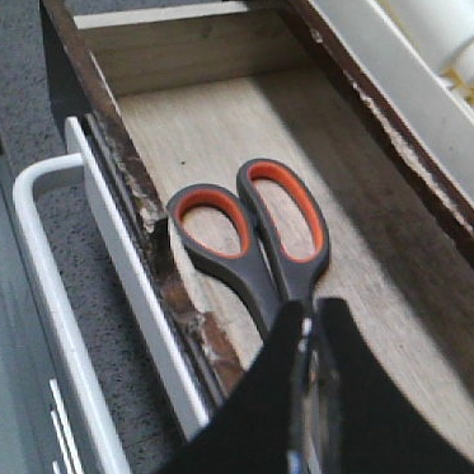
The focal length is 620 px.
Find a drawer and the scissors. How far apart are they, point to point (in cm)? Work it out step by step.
Drawer: at (183, 93), depth ≈ 35.3 cm
Scissors: at (264, 287), depth ≈ 28.0 cm
Difference in the image plane ≈ 11.0 cm
Depth difference = 35.3 - 28.0 = 7.3 cm
Distance = sqrt(difference in the image plane^2 + depth difference^2) = sqrt(11.0^2 + 7.3^2) = 13.2 cm
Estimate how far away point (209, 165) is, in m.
0.327
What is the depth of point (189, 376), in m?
0.204
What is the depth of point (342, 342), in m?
0.093
